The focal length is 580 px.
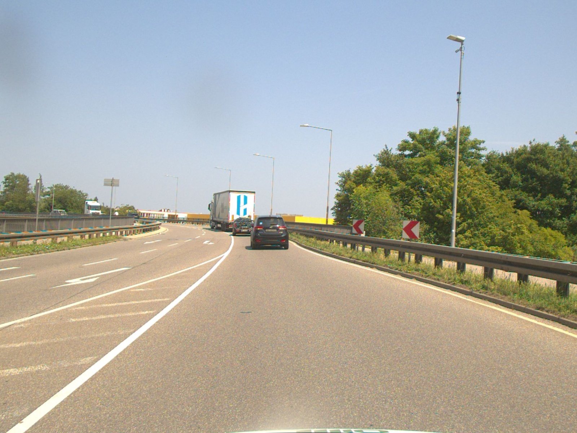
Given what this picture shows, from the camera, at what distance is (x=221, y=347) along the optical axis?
6858mm

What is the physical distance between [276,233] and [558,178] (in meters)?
23.5

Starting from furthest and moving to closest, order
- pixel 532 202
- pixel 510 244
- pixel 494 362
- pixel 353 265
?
pixel 532 202
pixel 510 244
pixel 353 265
pixel 494 362

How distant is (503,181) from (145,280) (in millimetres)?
35012

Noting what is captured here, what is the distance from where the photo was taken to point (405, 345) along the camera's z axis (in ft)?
23.1

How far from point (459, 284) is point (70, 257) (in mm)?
15239

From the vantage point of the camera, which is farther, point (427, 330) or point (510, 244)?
point (510, 244)

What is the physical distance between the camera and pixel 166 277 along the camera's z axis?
14811mm

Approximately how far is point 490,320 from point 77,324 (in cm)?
608

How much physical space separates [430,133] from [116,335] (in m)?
41.9

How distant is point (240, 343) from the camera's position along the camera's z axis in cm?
707

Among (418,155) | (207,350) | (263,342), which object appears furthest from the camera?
(418,155)

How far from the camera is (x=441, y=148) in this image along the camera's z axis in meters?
44.6

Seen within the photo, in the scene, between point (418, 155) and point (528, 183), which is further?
point (418, 155)

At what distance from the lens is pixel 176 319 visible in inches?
342

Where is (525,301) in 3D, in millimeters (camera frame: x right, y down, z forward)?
(4048, 1380, 9794)

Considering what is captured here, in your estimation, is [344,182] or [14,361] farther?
[344,182]

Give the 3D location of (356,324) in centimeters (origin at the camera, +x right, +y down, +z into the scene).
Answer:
(98, 149, 841)

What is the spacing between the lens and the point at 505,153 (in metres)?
44.4

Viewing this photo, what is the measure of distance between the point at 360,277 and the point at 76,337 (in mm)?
8726

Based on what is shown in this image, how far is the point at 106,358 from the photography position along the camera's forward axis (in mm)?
6332

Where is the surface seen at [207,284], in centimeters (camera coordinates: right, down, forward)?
(-185, 147, 1332)

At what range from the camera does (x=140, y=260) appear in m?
20.7
